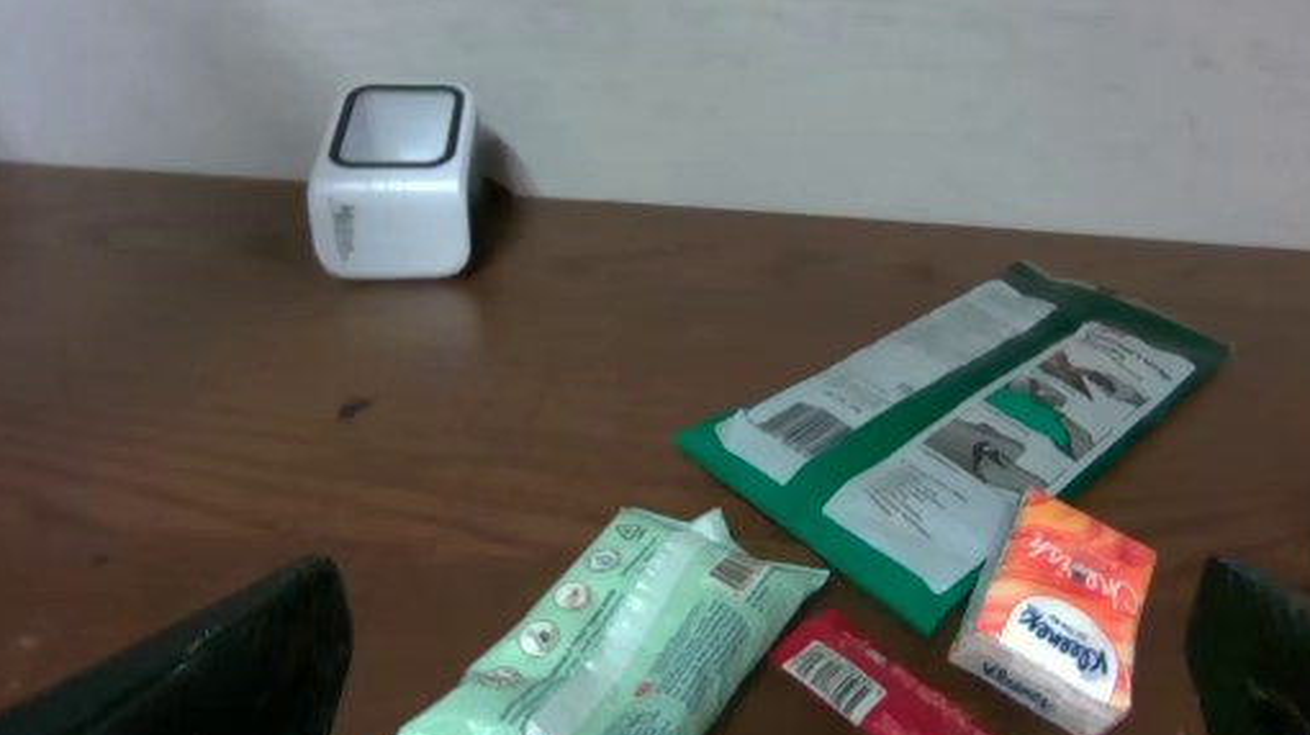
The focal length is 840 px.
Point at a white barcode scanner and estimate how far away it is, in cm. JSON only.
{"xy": [391, 181], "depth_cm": 47.7}
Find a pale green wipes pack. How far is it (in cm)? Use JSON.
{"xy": [579, 713], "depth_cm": 24.3}
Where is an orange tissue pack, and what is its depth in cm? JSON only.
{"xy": [1049, 630], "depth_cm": 26.4}
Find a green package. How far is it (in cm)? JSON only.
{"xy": [1003, 397], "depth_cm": 40.0}
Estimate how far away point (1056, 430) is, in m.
0.38
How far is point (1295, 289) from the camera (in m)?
0.56
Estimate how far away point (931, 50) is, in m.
0.56
